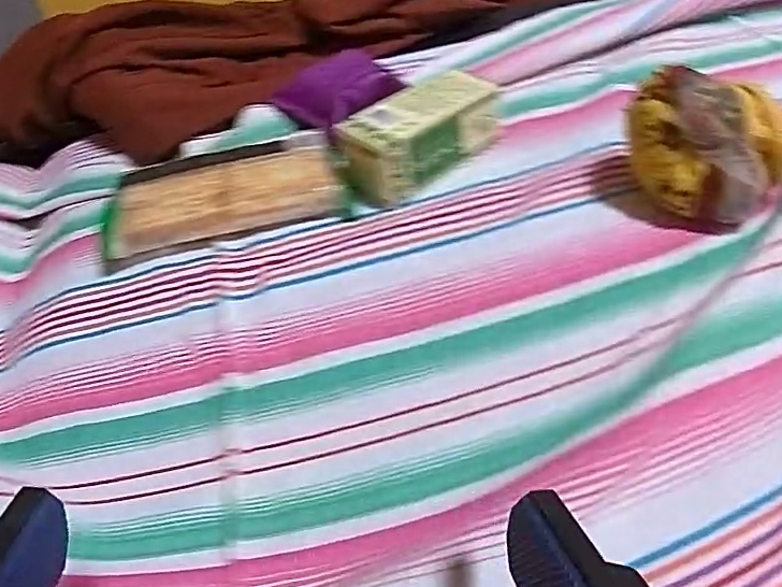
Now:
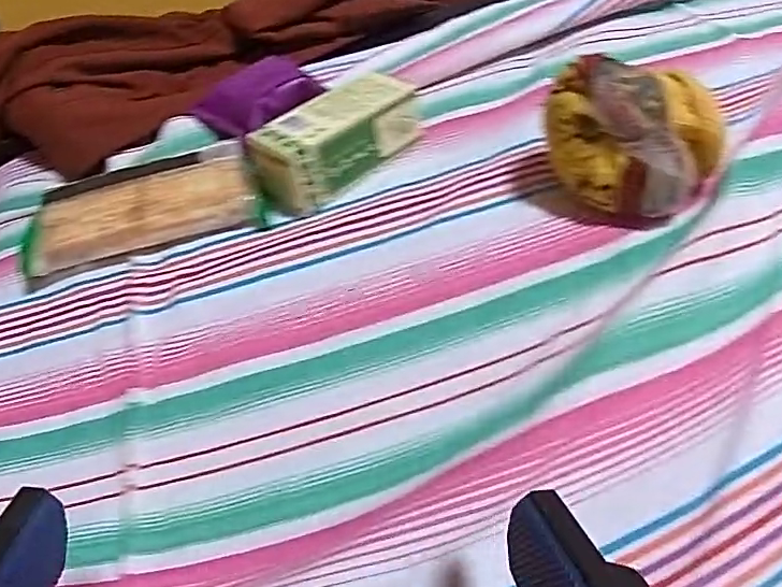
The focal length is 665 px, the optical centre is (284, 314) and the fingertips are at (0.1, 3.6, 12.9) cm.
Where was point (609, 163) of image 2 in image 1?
[689, 170]
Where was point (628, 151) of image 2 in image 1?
[707, 158]
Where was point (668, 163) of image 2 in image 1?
[744, 173]
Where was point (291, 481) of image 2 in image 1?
[395, 467]
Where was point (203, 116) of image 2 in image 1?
[282, 106]
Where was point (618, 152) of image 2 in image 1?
[698, 159]
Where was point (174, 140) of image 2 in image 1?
[252, 128]
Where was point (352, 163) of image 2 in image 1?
[437, 158]
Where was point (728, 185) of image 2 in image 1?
out of view
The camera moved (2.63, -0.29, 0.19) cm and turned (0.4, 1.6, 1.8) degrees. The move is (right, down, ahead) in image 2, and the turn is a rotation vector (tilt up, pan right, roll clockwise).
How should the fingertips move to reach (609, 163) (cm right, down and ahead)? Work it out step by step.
Match in image 1: (689, 170)
Lens distortion: too large to triangulate
Depth by eye: about 20.8 cm
Right of the camera: about 11.4 cm
Down from the camera: about -5.3 cm
From the fingertips = (right, down, depth) - fingertips = (11.4, -5.3, 20.8) - (0.1, 3.6, 12.9) = (11.3, -8.9, 7.9) cm
Between the fingers? no
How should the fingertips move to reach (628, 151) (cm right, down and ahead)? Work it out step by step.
Match in image 1: (707, 158)
Lens distortion: too large to triangulate
Depth by eye: about 20.2 cm
Right of the camera: about 11.8 cm
Down from the camera: about -5.6 cm
From the fingertips = (right, down, depth) - fingertips = (11.8, -5.6, 20.2) - (0.1, 3.6, 12.9) = (11.7, -9.2, 7.3) cm
Between the fingers? no
